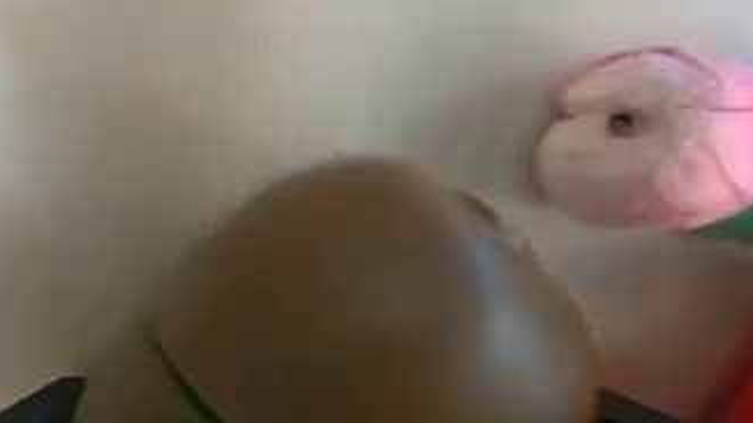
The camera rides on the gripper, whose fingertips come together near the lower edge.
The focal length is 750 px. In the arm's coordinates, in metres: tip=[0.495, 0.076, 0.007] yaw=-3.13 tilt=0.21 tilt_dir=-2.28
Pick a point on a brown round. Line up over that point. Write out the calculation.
Brown round: pixel (225, 308)
Where the gripper would land: (345, 414)
Error right in the image ≈ -0.019 m
Error up in the image ≈ 0.021 m
Image right, in the arm's axes = (cos(yaw), sin(yaw)) = (cos(-3.13), sin(-3.13)) = (-1.000, -0.012)
Image up, in the arm's axes = (-sin(yaw), cos(yaw)) = (0.012, -1.000)
Move = error right × image right + error up × image up = -0.019 × (-1.000, -0.012) + 0.021 × (0.012, -1.000) = (0.019, -0.021) m
New position = tip + move = (0.495, 0.076) + (0.019, -0.021) = (0.514, 0.055) m
Length of the move = √(0.019² + (-0.021)²) = 0.028 m
Lined up before the move (within 0.02 m)? 0.028 ≥ 0.02, so no
